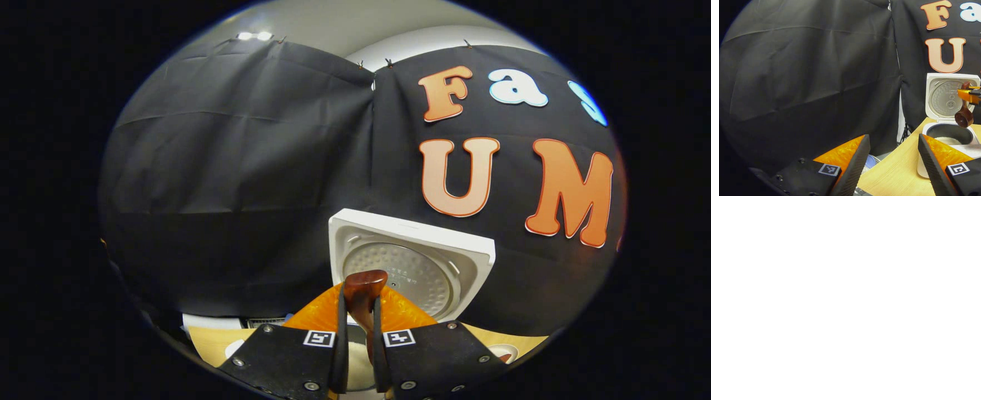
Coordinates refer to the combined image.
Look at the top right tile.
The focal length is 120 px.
Q: Give me the range from the camera to the point at 892,120.
[1] 612 mm
[2] 3192 mm
[3] 1840 mm
[4] 1061 mm
A: [4] 1061 mm
Q: Give me the range from the camera to the point at 920,33.
[1] 727 mm
[2] 1405 mm
A: [1] 727 mm
Q: Give me the range from the camera to the point at 961,35.
[1] 435 mm
[2] 284 mm
A: [1] 435 mm
